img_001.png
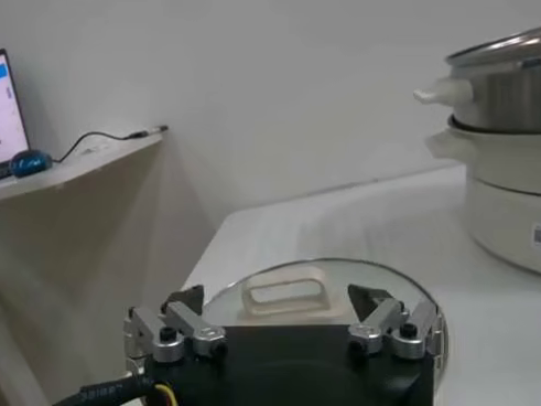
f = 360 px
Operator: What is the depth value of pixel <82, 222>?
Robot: approximately 86 cm
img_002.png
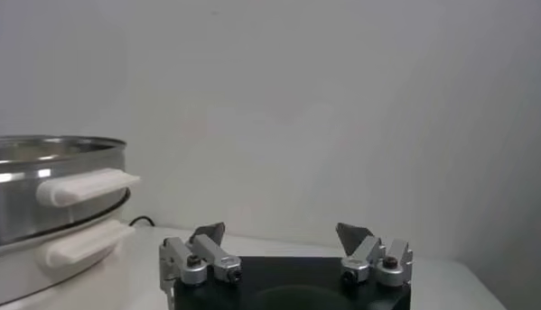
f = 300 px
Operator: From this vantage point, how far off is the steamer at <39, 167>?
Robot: approximately 26 cm
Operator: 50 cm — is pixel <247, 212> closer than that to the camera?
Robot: no
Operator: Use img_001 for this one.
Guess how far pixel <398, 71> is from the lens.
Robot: approximately 69 cm
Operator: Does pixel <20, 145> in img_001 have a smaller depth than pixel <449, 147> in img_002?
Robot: no
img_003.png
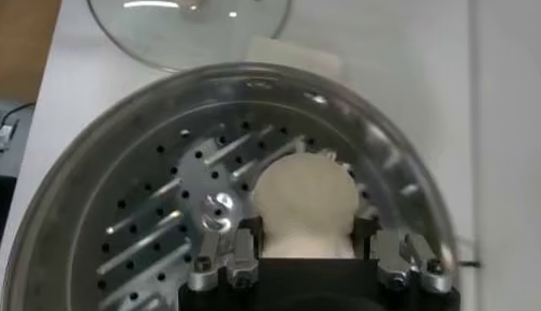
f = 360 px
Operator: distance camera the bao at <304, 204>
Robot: approximately 23 cm
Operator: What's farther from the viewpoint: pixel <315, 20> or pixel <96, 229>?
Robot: pixel <315, 20>
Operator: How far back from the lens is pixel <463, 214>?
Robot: approximately 49 cm
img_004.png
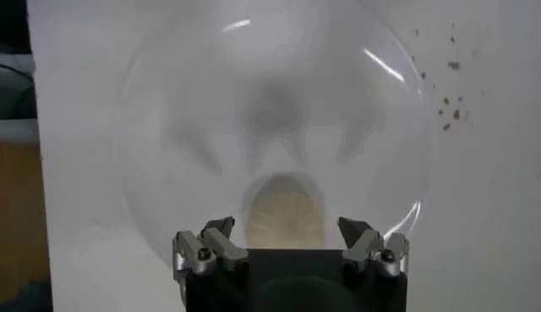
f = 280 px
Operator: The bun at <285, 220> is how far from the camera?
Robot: approximately 29 cm
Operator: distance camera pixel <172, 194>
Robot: approximately 28 cm
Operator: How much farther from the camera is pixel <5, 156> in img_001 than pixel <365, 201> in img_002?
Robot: 11 cm
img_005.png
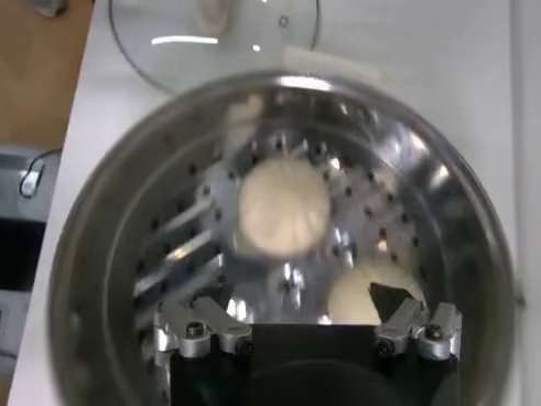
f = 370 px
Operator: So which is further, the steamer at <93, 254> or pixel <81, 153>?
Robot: pixel <81, 153>
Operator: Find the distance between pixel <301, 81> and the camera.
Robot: approximately 26 cm
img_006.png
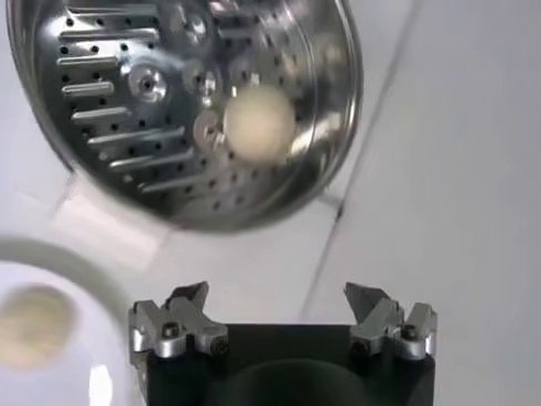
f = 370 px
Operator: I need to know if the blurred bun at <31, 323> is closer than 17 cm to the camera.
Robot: no
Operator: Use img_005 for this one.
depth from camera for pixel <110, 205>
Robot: approximately 26 cm
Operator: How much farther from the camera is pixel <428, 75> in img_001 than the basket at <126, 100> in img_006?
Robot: 36 cm
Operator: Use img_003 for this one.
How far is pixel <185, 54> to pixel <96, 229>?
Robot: approximately 28 cm
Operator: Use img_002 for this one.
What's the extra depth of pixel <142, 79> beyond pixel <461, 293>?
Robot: approximately 18 cm
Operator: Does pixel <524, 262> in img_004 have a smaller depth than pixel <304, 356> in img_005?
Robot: no
